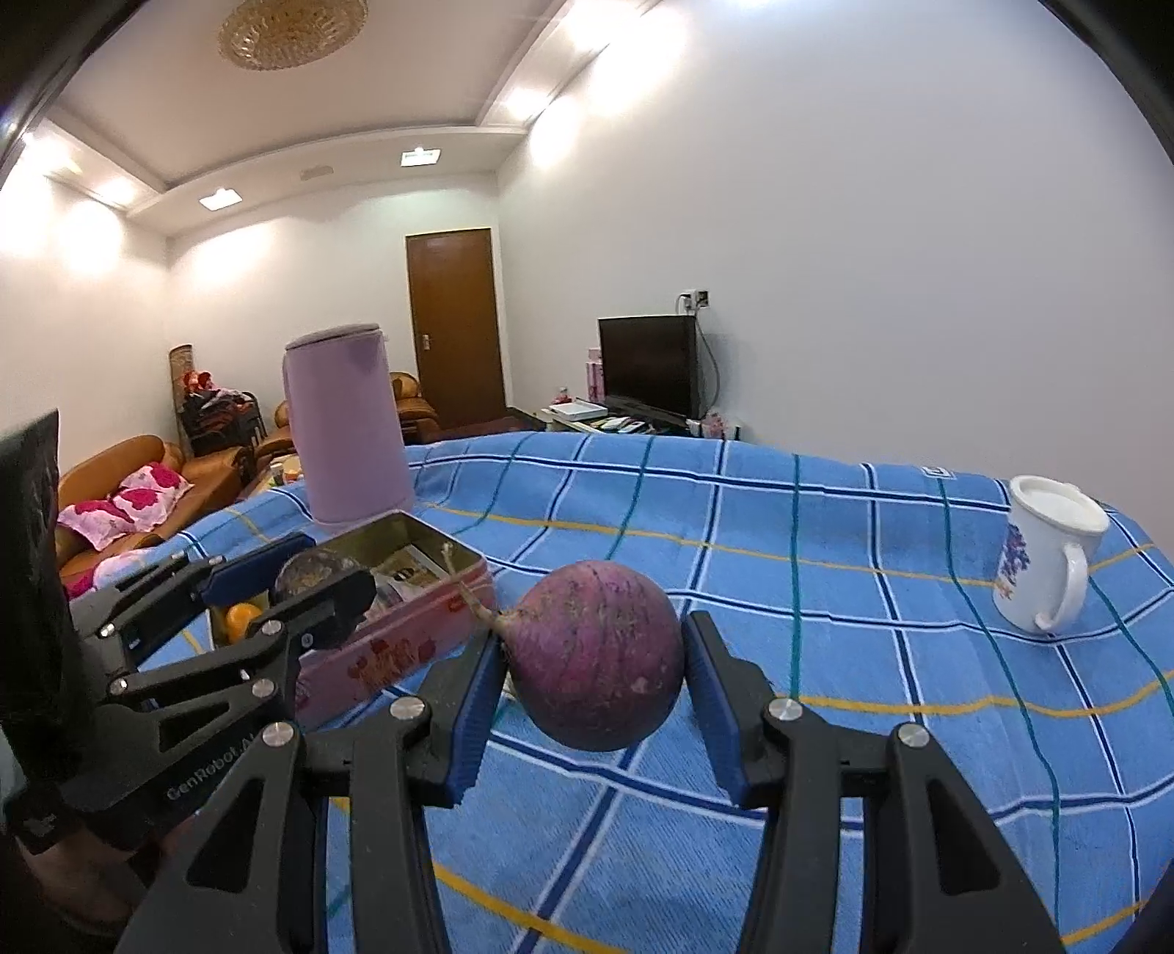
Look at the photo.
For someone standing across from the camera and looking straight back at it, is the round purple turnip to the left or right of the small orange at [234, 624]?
left
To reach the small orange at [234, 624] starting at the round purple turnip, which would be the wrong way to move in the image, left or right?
right
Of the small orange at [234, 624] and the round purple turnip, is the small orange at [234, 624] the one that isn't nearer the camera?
yes
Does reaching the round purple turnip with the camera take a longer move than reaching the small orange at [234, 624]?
no
